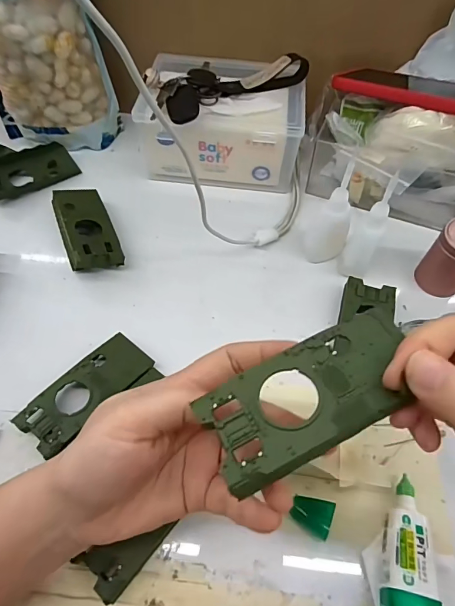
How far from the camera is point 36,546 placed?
0.643 ft

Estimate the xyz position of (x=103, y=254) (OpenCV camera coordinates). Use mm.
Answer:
(-118, -46, 372)

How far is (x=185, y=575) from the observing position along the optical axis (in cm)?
25.8

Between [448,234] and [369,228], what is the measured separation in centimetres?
6.8

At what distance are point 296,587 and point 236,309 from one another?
218 mm

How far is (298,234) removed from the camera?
427 millimetres

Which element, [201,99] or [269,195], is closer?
[201,99]

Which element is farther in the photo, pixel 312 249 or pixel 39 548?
pixel 312 249

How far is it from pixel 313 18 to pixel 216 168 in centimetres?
20.4

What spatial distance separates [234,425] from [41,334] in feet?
0.820

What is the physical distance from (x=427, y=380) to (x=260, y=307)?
227 millimetres

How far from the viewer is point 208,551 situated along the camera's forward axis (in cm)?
26.5

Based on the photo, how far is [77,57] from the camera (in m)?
0.417

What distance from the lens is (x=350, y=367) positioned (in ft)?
0.584

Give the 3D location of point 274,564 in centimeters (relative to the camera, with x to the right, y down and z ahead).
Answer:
(3.1, 17.6, 26.3)

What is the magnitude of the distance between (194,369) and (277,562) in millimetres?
154

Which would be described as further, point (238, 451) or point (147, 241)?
point (147, 241)

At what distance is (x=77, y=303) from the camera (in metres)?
0.371

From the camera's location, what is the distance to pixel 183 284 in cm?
38.5

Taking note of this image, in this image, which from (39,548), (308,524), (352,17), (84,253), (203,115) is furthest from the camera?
(352,17)

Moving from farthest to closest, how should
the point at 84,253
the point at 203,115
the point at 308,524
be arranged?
the point at 203,115
the point at 84,253
the point at 308,524

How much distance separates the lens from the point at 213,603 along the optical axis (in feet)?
0.819

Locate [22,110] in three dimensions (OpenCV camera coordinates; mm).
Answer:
(-239, -224, 453)
